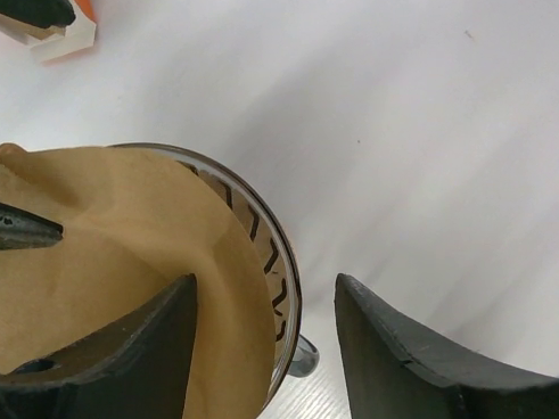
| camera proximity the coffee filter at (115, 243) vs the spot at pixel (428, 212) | The coffee filter at (115, 243) |
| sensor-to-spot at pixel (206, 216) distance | 13.7 centimetres |
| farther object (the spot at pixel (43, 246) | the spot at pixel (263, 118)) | The spot at pixel (263, 118) |
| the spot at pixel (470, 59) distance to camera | 33.1 centimetres |
